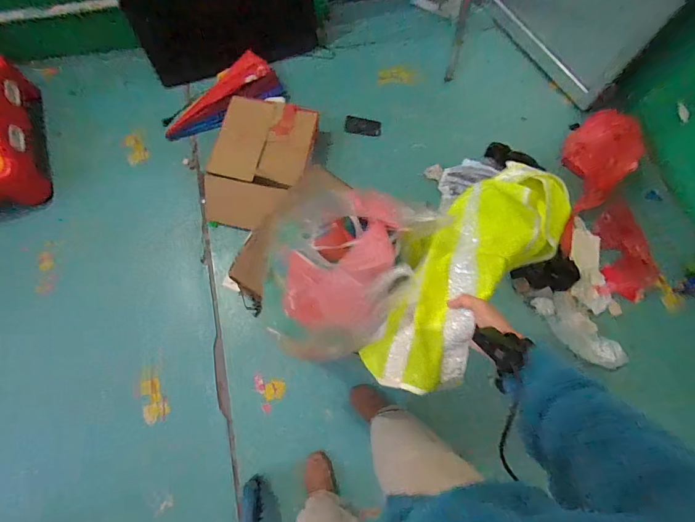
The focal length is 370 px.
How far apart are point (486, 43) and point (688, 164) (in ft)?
2.920

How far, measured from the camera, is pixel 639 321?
134.1cm

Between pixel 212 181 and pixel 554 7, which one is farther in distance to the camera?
pixel 554 7

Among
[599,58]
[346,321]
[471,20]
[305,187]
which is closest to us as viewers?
[346,321]

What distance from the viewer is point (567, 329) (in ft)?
4.358

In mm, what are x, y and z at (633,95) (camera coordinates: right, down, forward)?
(1131, -654, 1444)

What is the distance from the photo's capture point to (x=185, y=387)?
52.39 inches

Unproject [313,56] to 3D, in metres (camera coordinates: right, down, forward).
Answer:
(-0.143, -0.854, 1.527)

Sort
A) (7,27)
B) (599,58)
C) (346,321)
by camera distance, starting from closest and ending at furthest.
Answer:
1. (346,321)
2. (7,27)
3. (599,58)

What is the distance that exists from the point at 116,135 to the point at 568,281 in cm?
181.1

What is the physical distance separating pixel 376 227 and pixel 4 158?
130.4 centimetres

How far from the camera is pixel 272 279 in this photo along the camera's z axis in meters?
0.748

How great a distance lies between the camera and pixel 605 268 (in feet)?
4.491

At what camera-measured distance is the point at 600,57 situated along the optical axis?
56.74 inches

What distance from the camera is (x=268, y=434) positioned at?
1209 mm

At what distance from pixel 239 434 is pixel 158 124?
1.192m

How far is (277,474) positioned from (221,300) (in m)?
0.608

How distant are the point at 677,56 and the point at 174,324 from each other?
199.4 centimetres

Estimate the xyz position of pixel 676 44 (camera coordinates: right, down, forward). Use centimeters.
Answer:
(107.2, -70.4, 119.2)

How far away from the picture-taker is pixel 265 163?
1.334 metres

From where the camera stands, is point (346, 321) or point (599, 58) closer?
point (346, 321)

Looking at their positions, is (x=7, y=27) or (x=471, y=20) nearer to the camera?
(x=7, y=27)

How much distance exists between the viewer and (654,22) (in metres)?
1.207
